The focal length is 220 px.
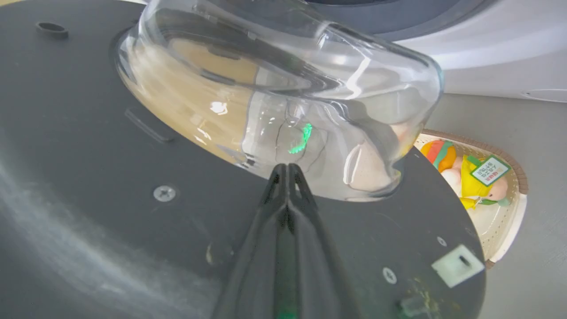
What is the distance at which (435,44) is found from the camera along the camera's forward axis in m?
0.271

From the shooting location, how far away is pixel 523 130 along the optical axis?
0.411 m

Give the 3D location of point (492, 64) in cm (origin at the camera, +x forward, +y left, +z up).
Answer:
(25.9, -26.0, 11.2)

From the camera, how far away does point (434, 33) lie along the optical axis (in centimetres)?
24.8

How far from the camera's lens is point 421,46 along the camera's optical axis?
0.284 meters

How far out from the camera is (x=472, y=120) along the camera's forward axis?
0.477 m

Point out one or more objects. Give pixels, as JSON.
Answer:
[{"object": "washing machine door", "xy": [89, 133]}, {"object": "bulging glass bowl", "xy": [283, 89]}]

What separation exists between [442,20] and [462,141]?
25.4cm

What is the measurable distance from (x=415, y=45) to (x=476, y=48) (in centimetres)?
6.7

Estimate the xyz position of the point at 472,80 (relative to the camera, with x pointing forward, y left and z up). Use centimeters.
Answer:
(32.8, -29.4, 11.6)

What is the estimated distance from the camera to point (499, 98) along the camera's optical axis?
1.436 ft

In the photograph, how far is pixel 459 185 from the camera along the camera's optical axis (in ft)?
1.369

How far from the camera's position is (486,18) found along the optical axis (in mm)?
201
